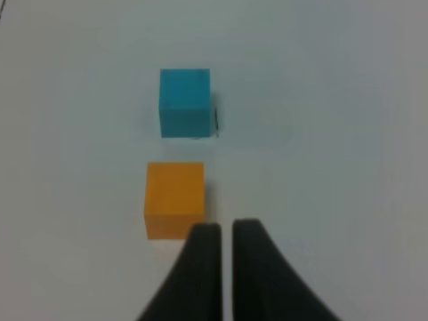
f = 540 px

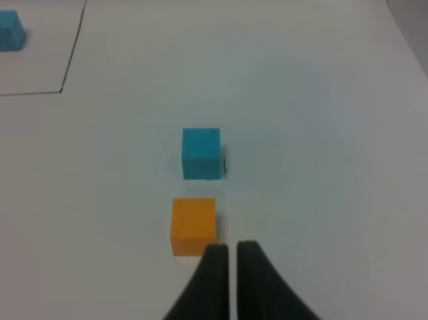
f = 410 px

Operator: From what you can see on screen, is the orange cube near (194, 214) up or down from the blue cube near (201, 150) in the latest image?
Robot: down
